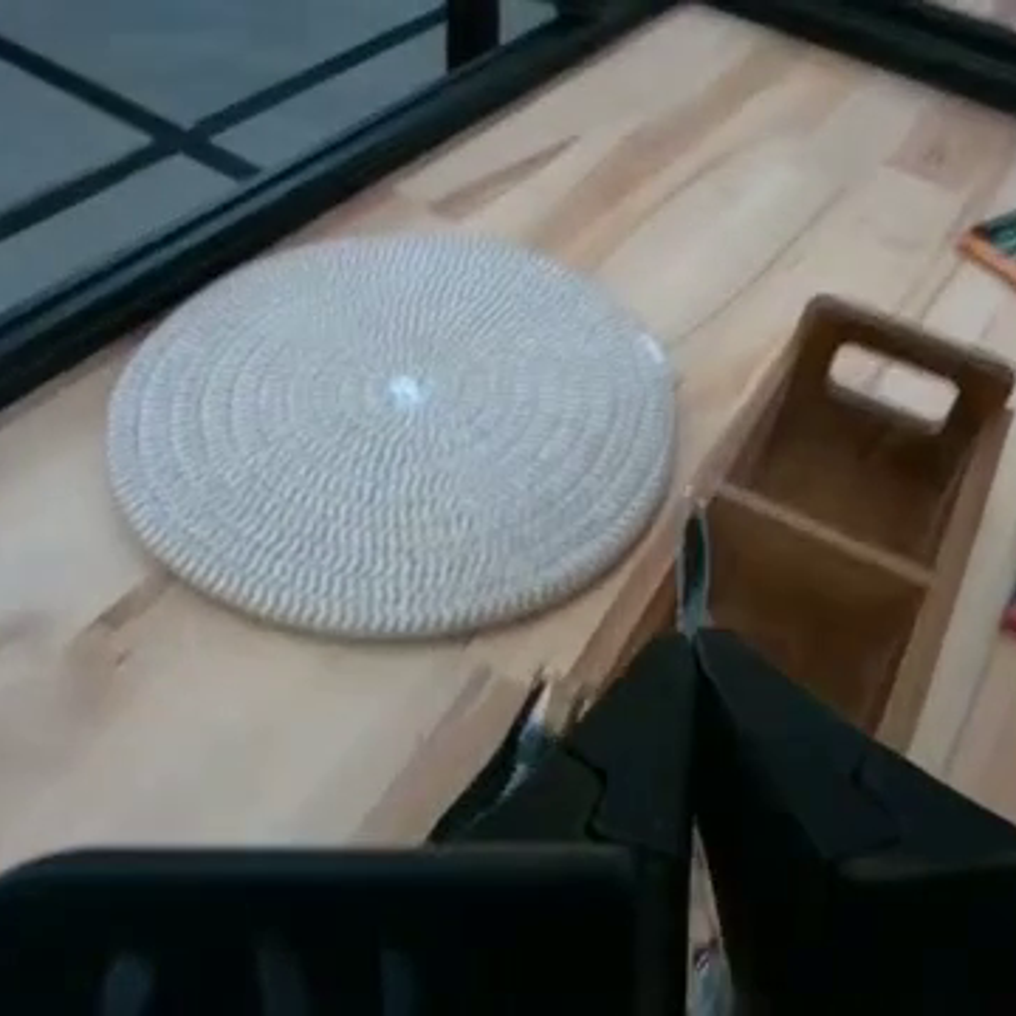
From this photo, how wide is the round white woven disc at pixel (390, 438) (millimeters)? That'd be about 190 mm.
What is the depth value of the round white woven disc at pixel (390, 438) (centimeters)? Roughly 31.3 cm from the viewpoint.
